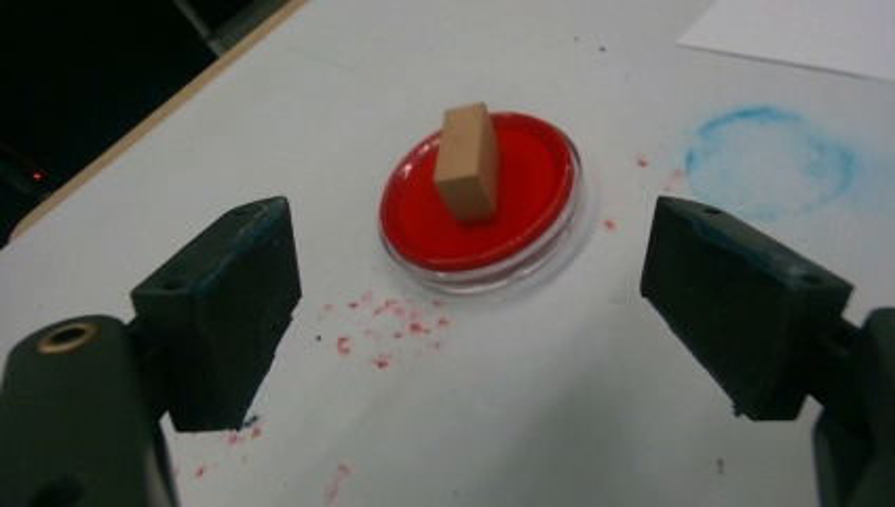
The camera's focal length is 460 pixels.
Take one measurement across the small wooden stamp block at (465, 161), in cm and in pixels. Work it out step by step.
Real size ≈ 4.1 cm
Opposite edges: (465, 106), (465, 222)
Size in the image = 222 − 106 = 116 px
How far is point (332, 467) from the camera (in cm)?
14.5
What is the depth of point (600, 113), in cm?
19.0
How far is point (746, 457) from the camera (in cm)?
10.8
